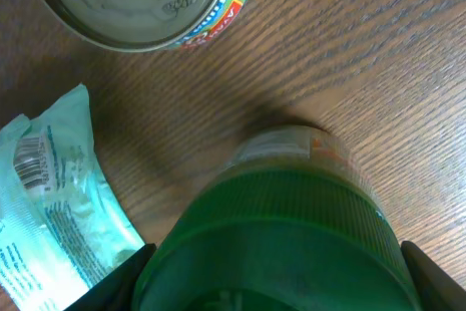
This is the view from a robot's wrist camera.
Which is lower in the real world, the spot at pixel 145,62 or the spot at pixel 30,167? The spot at pixel 145,62.
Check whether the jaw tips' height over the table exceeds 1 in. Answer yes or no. Yes.
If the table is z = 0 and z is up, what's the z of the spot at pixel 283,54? 0.0 in.
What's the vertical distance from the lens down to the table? 5.5 in.
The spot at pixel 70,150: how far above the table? 0.9 in.
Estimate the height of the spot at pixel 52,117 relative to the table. 0.8 in.
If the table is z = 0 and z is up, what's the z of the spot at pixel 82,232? 1.0 in.
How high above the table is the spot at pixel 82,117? 0.7 in.
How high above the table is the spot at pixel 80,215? 0.9 in.
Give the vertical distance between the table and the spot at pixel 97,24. 1.2 in.
